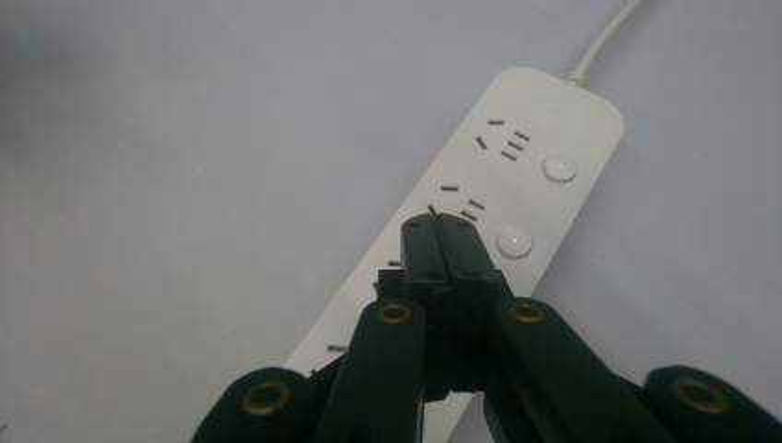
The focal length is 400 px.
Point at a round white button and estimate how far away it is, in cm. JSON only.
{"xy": [513, 239], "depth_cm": 16.8}
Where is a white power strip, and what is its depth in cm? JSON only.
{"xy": [511, 176], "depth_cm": 18.0}
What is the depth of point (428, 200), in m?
0.180
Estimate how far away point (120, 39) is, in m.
0.281
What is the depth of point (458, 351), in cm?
7.5
